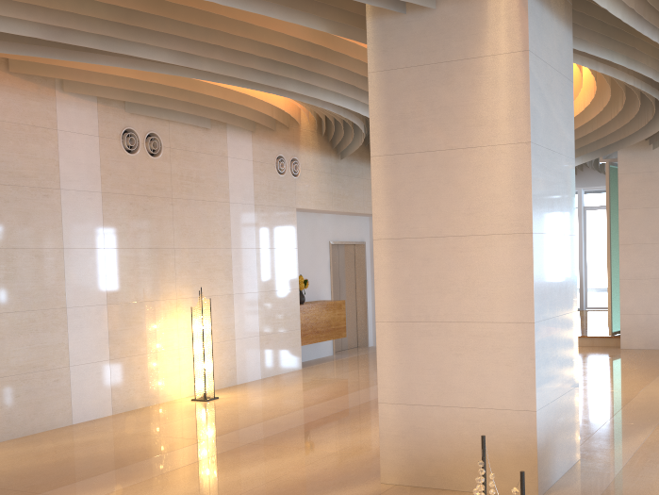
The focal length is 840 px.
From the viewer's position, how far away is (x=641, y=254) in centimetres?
1444

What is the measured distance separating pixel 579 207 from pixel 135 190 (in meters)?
15.0

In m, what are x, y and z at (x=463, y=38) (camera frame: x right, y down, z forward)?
(0.95, -1.48, 6.00)

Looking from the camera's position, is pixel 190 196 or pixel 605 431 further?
pixel 190 196

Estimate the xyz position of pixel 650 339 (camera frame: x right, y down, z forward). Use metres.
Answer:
(5.68, 1.62, 14.34)

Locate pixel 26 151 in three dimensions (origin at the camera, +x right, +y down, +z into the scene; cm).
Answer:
(-315, -99, 912)

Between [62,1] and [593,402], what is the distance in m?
6.82

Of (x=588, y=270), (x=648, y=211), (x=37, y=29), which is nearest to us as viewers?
(x=37, y=29)

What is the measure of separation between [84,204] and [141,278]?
1.22 m

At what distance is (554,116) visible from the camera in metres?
6.30

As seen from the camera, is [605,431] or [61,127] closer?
[605,431]

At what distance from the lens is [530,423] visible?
5731 mm

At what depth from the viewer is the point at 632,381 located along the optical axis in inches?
426

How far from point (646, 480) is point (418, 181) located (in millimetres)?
2827

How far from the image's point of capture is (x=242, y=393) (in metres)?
11.2

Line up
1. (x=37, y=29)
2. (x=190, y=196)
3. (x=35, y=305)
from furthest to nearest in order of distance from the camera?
(x=190, y=196), (x=35, y=305), (x=37, y=29)

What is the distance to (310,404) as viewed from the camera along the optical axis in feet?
33.0

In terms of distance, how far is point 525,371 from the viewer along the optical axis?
5751 mm

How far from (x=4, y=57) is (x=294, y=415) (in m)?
4.80

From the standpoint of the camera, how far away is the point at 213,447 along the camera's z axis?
25.9 ft

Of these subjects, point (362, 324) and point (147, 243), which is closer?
point (147, 243)

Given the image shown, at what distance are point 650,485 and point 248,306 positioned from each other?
24.3 ft

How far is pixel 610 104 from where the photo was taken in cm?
1260
